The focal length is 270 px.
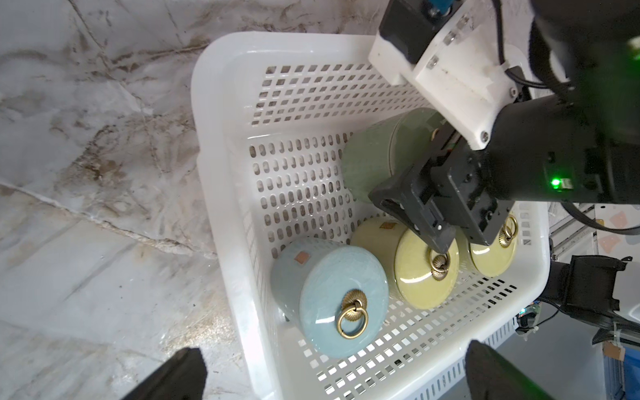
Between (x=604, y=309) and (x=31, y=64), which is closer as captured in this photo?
(x=31, y=64)

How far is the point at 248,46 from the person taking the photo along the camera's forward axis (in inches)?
6.42

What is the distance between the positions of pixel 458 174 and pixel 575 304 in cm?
39.4

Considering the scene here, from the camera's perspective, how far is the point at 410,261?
23.4 cm

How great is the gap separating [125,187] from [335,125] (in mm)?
195

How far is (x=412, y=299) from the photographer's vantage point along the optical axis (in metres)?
0.237

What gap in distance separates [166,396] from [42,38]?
0.836 ft

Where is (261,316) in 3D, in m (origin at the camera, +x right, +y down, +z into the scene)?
(-0.035, 0.067, 0.169)

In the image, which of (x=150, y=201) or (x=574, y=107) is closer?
(x=574, y=107)

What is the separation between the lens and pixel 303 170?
0.936 feet

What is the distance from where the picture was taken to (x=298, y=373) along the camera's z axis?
0.235 meters

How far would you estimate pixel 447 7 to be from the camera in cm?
14.5

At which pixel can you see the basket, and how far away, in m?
(220,213), 0.159 m

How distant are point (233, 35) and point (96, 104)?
134 mm

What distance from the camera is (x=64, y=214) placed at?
21.1 cm

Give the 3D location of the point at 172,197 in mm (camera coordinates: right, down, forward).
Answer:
(-124, -1, 240)

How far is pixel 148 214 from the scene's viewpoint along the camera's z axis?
0.233 m

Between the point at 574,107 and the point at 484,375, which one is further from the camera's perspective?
the point at 574,107
